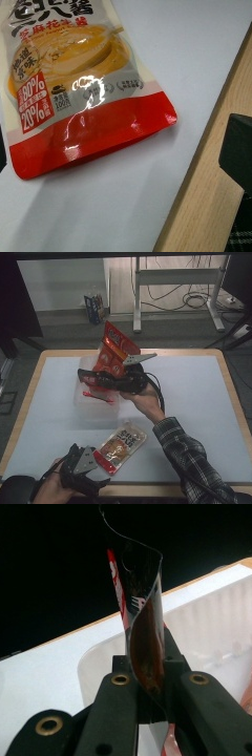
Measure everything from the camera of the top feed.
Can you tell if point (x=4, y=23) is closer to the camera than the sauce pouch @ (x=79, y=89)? Nope.
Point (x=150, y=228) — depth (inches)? About 4.3 in.
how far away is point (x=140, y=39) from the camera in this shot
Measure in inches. About 6.3 in.
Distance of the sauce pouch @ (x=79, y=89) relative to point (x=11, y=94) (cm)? About 4.7 cm.
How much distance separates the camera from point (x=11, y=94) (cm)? About 13.1 cm.
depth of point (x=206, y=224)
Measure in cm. About 11.2 cm.
